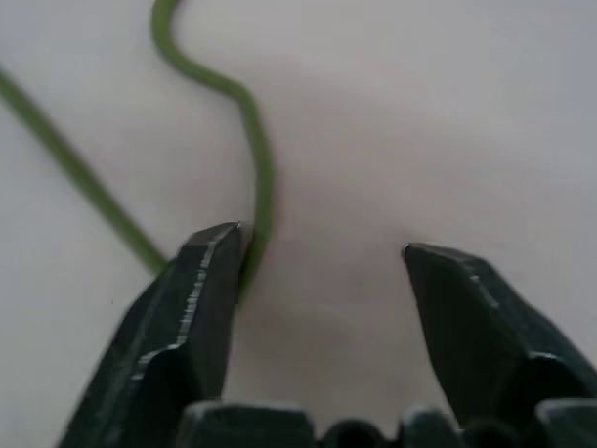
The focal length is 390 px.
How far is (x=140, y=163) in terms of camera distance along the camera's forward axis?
105 mm

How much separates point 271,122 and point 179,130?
2.6 centimetres

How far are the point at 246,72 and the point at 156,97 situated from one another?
26mm

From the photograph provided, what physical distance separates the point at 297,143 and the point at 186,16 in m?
0.05

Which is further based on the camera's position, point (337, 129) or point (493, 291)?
point (337, 129)

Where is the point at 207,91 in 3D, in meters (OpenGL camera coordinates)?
(-0.026, 0.037, -0.108)

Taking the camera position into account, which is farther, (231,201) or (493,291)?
(231,201)

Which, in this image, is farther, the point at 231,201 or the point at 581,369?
the point at 231,201

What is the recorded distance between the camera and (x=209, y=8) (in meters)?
0.11

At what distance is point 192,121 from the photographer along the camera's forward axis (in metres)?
0.11

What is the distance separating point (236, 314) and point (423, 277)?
48mm

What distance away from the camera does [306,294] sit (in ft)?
0.34

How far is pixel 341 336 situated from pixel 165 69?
0.288 ft

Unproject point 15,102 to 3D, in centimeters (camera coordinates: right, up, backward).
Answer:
(-7.7, 3.3, -10.3)

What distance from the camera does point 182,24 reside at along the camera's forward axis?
109 millimetres

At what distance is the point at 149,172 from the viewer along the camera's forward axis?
4.13 inches

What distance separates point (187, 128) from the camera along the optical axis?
0.350 feet

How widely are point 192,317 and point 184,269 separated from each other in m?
0.01

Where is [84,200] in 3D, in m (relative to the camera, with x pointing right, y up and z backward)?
(-0.057, 0.006, -0.102)

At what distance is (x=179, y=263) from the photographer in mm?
73

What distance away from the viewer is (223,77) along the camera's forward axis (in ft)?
0.36
